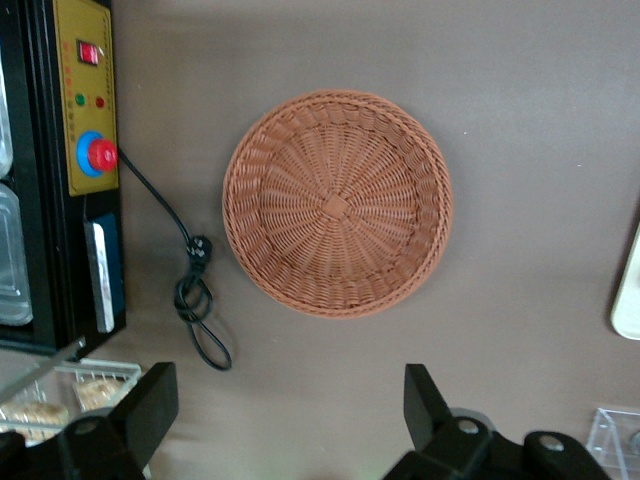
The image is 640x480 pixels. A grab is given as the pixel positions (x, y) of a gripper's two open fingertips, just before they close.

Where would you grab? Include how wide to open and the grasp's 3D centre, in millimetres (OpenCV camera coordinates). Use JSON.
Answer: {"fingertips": [[167, 279], [216, 277]], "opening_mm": 80, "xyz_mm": [-202, 51, 597]}

